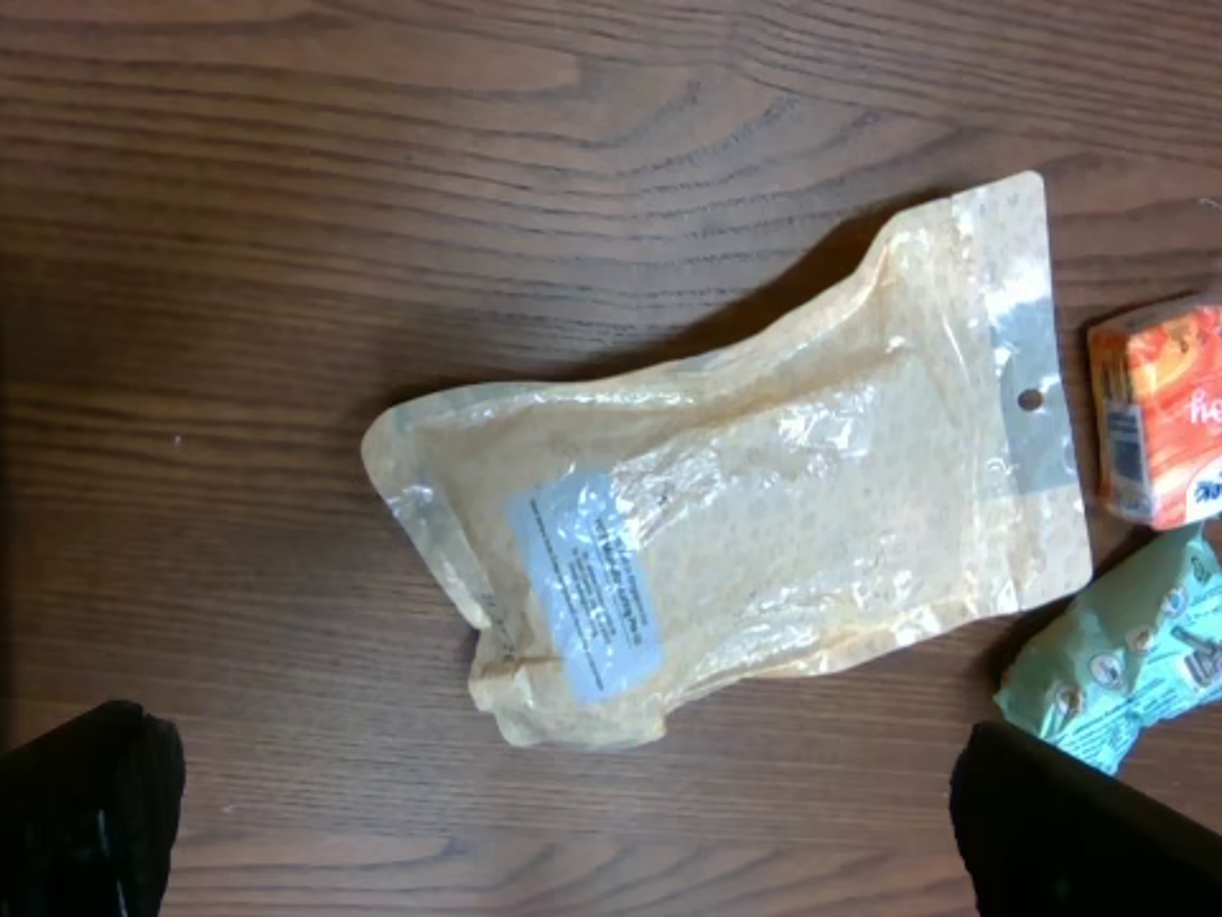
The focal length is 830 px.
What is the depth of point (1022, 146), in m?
0.282
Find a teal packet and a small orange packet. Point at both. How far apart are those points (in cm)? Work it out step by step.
Teal packet: at (1146, 650), depth ≈ 29.4 cm
Small orange packet: at (1185, 355), depth ≈ 27.7 cm
Difference in the image plane ≈ 10.4 cm
Depth difference = 29.4 − 27.7 = 1.7 cm
Total distance = √(difference in the image plane² + depth difference²) = √(10.4² + 1.7²) = 10.5 cm
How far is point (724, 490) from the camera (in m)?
0.259
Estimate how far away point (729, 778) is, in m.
0.328
